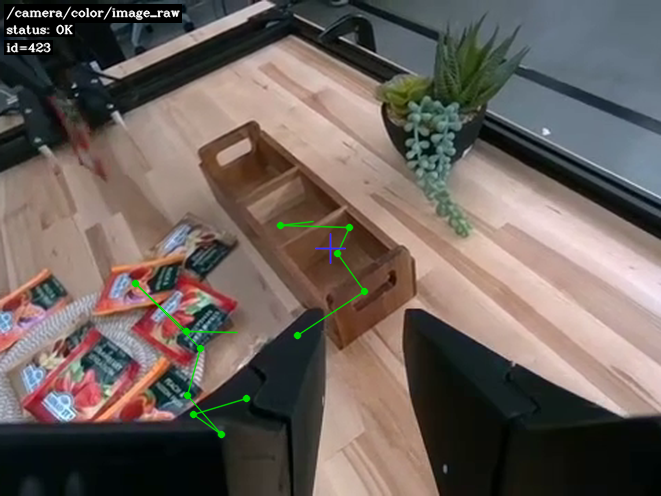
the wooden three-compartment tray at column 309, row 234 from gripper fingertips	10.2 in.
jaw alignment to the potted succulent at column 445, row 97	Right by 3.6 in; up by 1.7 in.
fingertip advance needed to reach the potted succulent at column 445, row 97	12.6 in.
